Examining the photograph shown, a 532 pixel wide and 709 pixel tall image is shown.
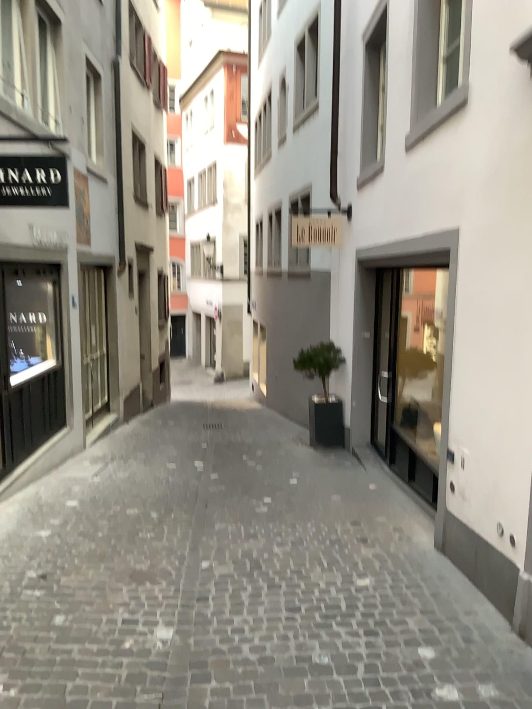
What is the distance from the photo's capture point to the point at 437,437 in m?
4.25

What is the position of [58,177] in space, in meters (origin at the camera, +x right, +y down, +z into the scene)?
(-1.58, -1.33, 4.50)

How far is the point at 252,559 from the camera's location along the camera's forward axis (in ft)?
13.3

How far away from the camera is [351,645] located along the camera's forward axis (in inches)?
116

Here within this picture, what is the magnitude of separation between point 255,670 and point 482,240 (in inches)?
102

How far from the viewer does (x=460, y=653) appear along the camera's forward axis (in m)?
2.84

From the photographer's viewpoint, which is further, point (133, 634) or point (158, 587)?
point (158, 587)

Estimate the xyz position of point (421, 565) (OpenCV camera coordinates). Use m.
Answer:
(1.00, 1.39, 3.87)

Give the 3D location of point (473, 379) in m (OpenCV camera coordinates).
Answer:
(1.27, 0.17, 3.64)

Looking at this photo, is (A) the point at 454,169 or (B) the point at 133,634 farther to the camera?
(A) the point at 454,169

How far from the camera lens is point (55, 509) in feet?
16.3

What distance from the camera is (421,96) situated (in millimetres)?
4531

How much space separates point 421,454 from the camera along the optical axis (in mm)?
4762

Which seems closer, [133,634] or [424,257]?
[133,634]

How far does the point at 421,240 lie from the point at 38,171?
291cm

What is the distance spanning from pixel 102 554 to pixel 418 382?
8.84 feet

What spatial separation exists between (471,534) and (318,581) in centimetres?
98

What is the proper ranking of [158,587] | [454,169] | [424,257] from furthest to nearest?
[424,257] → [454,169] → [158,587]

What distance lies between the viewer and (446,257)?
4.09m

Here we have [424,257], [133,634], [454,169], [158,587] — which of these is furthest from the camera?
[424,257]

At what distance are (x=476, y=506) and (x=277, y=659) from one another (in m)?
1.53

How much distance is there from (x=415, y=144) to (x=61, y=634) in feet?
13.4

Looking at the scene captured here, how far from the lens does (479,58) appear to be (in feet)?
11.5
